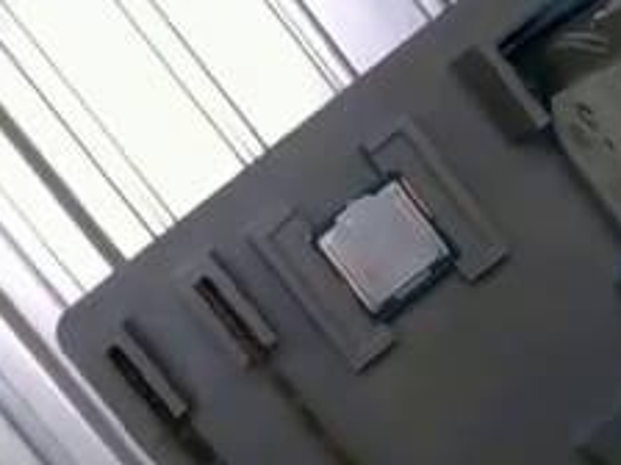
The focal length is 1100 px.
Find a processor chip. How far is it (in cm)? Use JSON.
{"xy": [383, 247], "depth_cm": 35.4}
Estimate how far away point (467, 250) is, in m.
0.358
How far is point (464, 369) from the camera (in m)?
0.368
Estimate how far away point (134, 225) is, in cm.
37.0
